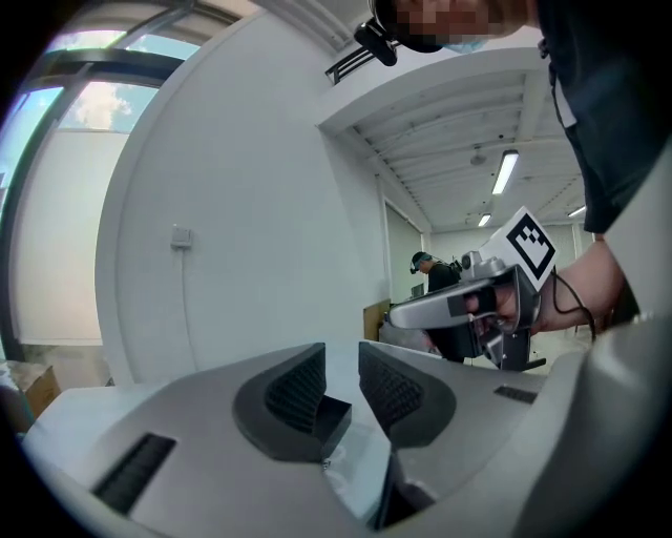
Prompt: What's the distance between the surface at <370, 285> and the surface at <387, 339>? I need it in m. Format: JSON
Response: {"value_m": 0.59}

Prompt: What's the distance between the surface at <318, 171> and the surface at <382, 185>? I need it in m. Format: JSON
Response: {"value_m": 1.25}

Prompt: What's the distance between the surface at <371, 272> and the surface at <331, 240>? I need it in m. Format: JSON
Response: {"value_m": 0.64}

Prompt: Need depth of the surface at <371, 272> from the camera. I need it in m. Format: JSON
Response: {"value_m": 1.63}

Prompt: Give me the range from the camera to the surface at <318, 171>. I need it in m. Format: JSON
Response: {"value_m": 1.13}

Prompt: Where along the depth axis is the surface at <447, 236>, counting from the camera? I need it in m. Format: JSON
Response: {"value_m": 3.97}

